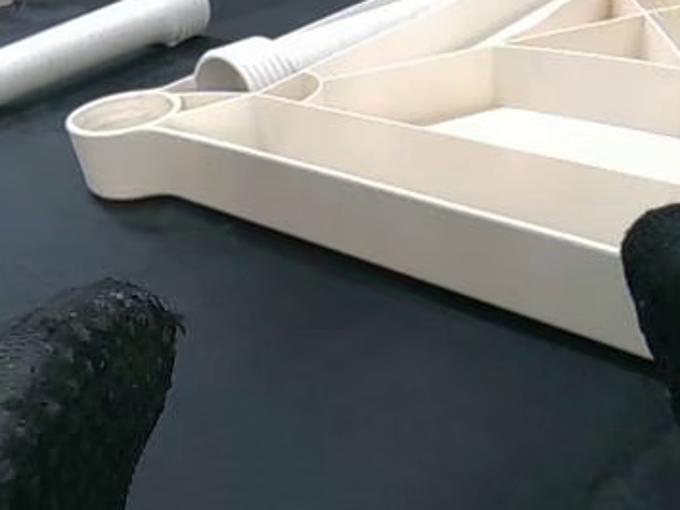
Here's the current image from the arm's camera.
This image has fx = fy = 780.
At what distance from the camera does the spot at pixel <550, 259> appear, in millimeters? 250mm
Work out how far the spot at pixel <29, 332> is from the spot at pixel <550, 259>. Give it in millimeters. 198mm
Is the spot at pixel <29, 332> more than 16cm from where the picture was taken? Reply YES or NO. NO
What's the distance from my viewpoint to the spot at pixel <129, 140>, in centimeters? 35.8cm
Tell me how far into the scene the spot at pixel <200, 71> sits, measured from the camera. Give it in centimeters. 39.5cm
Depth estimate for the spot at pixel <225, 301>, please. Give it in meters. 0.293m
